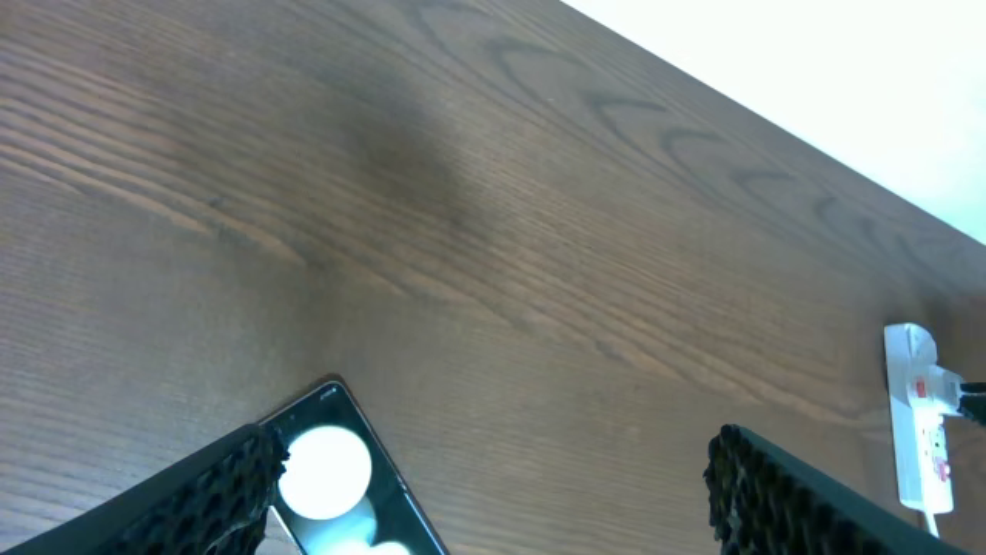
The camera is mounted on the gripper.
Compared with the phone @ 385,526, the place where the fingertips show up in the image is higher.
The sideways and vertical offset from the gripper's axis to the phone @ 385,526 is 7.2 centimeters left and 21.6 centimeters down.
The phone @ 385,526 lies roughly 27.2 centimeters from the fingertips.
